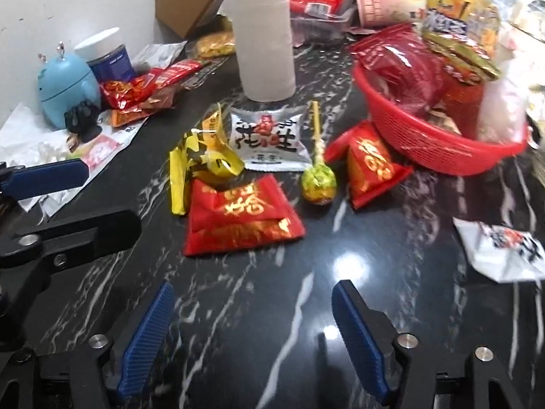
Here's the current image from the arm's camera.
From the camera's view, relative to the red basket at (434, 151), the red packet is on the left.
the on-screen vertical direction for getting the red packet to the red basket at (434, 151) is up
